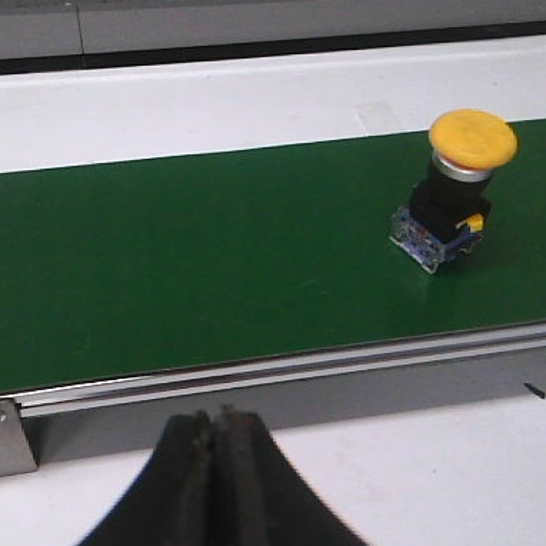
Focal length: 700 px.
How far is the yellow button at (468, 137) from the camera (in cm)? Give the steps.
Physical size: about 3.8 cm
Edges: (431, 125), (515, 153)
Apparent size = sqrt((515 - 431)^2 + (153 - 125)^2) = 89 px
Depth = focal length * physical size / apparent size = 700 * 3.8 / 89 = 29.9 cm
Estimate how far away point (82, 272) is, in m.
0.36
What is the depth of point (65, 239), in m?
0.37
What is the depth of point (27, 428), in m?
0.37
